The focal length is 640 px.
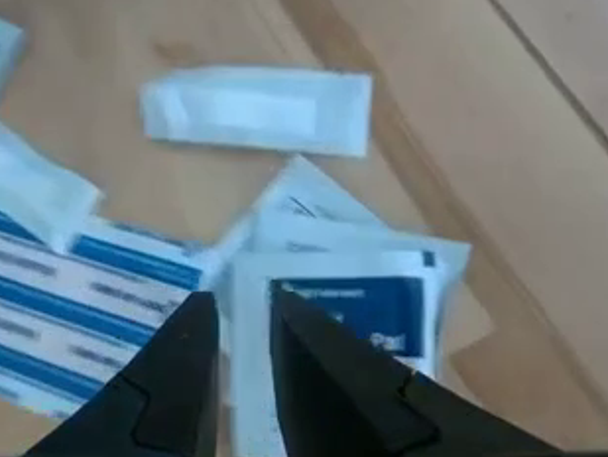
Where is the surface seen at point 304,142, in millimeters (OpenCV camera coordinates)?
(-1, -22, 170)

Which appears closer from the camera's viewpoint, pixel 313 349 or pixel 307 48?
pixel 313 349

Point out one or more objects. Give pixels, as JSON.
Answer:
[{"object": "blue-printed packet", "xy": [349, 318]}]

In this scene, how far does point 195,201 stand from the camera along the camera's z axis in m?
0.170

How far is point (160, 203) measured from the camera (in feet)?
0.561

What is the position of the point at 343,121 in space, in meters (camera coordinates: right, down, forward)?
(0.010, -0.028, 0.171)

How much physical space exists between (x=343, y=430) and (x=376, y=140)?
0.102 metres

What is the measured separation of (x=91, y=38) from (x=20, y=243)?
6.3 centimetres

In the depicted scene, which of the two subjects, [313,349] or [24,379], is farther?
[24,379]

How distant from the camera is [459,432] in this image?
68mm

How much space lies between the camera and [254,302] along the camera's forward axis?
16.3cm

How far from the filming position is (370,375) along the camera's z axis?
0.080m

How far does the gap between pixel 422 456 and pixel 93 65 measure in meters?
0.153

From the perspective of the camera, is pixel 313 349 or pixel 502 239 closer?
pixel 313 349

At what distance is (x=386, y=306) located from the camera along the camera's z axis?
6.32 inches

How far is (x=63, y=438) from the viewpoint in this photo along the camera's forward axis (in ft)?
0.191

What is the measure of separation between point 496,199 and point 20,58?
138 mm

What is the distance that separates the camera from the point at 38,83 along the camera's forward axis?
17.9 centimetres
